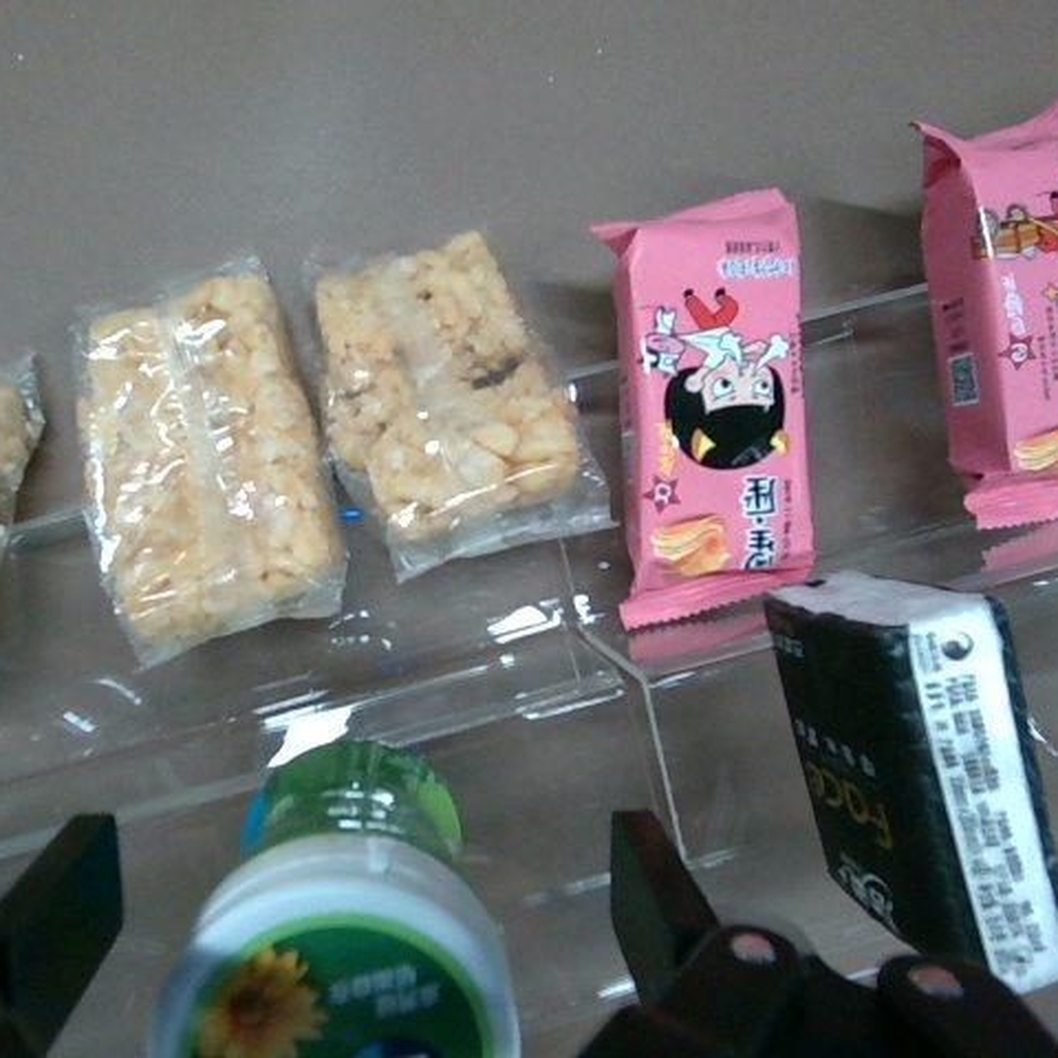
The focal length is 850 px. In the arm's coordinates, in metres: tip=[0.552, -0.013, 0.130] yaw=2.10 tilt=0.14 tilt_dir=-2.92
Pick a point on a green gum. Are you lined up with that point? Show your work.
Green gum: at (338, 940)
Where the gripper would land: (373, 822)
Offset right in the picture ≈ -0.004 m
Offset up in the picture ≈ -0.006 m
Picture right, in the arm's axes = (cos(yaw), sin(yaw)) = (cos(2.10), sin(2.10)) = (-0.505, 0.863)
Picture up, in the arm's axes = (-sin(yaw), cos(yaw)) = (-0.863, -0.505)
Move = offset right × picture right + offset up × picture up = -0.004 × (-0.505, 0.863) + (-0.006) × (-0.863, -0.505) = (0.007, 0.000) m
New position = tip + move = (0.552, -0.013) + (0.007, 0.000) = (0.559, -0.013) m
Length of the move = √(0.007² + 0.000²) = 0.007 m
Lined up (within 0.02 m)? 0.007 < 0.02, so yes
